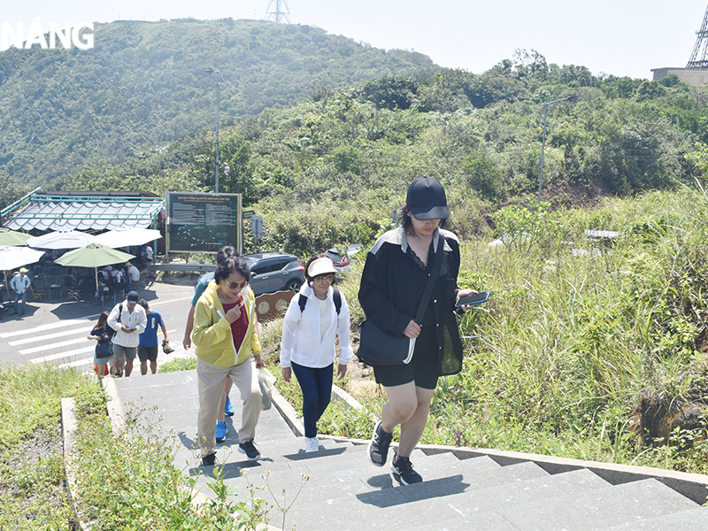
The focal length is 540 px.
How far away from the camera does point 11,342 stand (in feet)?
45.9

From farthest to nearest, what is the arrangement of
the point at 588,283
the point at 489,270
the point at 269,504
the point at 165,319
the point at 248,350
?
1. the point at 165,319
2. the point at 489,270
3. the point at 588,283
4. the point at 248,350
5. the point at 269,504

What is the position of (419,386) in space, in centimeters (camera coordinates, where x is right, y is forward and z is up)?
(43, 352, -79)

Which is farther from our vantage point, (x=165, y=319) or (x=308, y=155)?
(x=308, y=155)

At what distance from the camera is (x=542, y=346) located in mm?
5208

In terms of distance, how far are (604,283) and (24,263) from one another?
16113mm

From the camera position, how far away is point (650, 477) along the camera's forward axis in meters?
2.91

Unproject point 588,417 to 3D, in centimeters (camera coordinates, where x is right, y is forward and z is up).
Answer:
(188, 439, -122)

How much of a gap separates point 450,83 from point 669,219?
54.6 m

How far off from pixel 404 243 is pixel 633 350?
2506mm

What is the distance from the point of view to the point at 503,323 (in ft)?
20.2

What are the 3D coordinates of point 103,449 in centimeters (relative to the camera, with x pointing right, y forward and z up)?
(-161, 342, -118)

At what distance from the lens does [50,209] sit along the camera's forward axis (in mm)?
22658

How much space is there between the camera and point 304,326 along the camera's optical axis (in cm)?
437

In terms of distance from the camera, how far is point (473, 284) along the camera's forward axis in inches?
270

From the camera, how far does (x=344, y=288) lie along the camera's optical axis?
10014 mm

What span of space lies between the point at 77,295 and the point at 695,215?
18.2 m

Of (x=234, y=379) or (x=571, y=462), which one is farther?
(x=234, y=379)

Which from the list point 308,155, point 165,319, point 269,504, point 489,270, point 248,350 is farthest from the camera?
point 308,155

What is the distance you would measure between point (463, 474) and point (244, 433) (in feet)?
5.80

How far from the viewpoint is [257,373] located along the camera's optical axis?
4.67 metres

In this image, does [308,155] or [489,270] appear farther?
[308,155]

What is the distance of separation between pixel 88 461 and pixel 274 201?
25.8 metres
